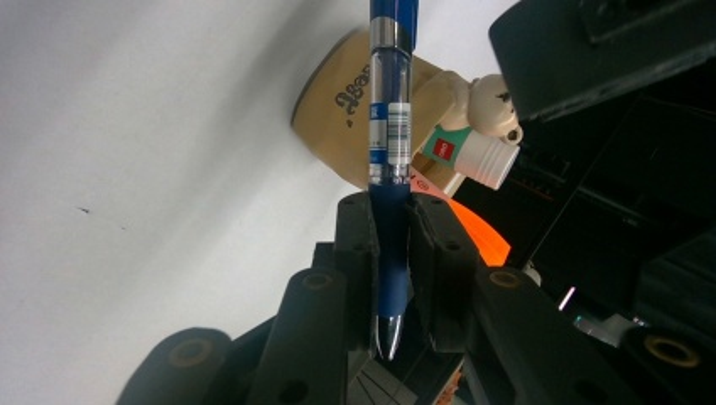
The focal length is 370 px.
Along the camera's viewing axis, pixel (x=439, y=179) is 21.7 centimeters out.
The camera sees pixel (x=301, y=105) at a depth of 19.4 centimeters.
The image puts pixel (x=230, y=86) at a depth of 16.4 centimeters.
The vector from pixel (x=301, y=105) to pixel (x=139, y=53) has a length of 8.0 centimeters.
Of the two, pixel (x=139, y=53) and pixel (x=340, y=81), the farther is pixel (x=340, y=81).
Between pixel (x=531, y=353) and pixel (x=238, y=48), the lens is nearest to pixel (x=531, y=353).
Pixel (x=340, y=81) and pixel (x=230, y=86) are 5.3 centimeters apart.
